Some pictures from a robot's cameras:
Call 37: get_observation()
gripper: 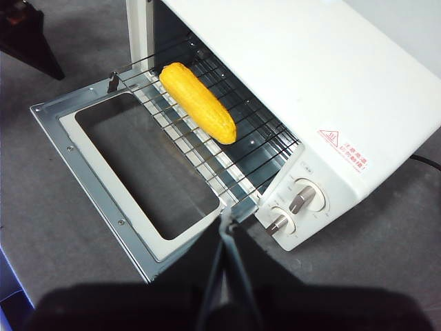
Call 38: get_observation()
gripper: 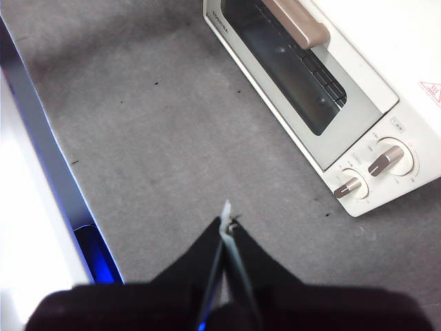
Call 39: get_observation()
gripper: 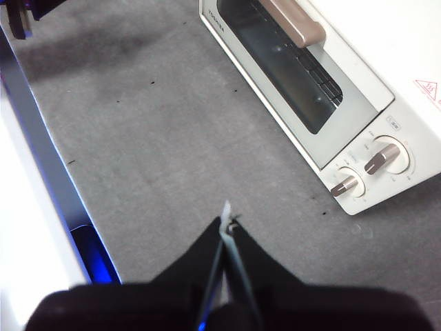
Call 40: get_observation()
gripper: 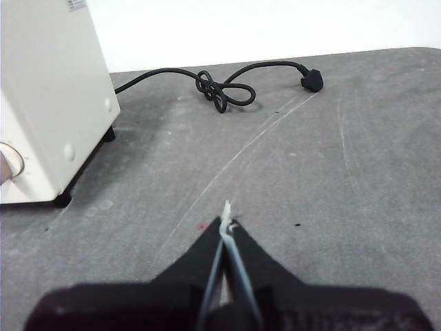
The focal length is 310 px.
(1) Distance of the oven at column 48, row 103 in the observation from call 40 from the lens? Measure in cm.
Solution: 29.2 cm
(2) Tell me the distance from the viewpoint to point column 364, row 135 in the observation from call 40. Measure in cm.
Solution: 40.2 cm
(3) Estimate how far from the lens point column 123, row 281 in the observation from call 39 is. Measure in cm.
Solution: 35.1 cm
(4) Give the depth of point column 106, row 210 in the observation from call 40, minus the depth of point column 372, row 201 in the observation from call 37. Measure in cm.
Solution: -17.5 cm
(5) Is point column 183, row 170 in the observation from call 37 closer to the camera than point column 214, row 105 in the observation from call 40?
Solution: yes
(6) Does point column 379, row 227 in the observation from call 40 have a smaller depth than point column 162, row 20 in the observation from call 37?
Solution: yes
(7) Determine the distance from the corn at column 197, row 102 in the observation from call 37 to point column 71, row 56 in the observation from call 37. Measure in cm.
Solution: 28.3 cm
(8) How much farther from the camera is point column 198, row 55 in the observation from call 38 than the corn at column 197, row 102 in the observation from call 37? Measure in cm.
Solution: 9.9 cm
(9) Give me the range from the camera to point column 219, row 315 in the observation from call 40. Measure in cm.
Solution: 11.8 cm
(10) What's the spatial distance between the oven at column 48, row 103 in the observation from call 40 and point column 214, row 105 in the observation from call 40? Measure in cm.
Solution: 28.6 cm
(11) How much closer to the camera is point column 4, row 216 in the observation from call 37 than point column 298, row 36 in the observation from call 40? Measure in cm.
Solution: 31.2 cm
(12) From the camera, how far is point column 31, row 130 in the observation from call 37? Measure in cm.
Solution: 44.2 cm
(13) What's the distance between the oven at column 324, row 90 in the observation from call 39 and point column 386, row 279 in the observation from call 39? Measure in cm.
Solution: 24.8 cm
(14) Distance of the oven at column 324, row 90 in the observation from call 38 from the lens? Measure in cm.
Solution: 31.8 cm
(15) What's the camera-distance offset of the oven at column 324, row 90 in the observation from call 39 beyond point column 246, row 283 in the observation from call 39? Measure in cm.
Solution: 23.2 cm
